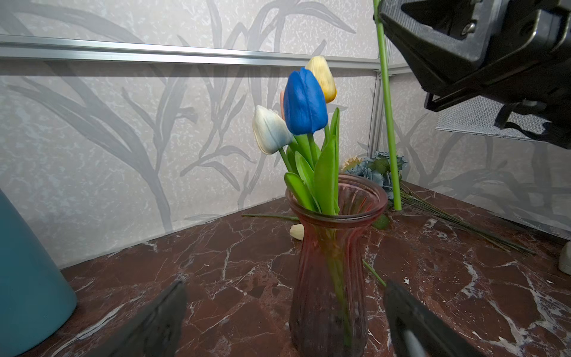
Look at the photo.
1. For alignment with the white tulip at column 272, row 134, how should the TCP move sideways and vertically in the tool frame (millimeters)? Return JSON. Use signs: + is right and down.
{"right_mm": -11, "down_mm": -38}
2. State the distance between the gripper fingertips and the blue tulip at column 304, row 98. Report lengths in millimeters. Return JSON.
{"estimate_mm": 106}
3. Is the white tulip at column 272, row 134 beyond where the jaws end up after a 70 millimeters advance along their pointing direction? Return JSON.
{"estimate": true}
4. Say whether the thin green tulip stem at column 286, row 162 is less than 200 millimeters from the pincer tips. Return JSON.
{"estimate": true}
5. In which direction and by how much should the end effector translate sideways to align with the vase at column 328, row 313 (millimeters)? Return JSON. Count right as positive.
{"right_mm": 48}
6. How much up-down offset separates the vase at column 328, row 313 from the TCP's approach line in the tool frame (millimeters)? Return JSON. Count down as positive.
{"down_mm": 135}
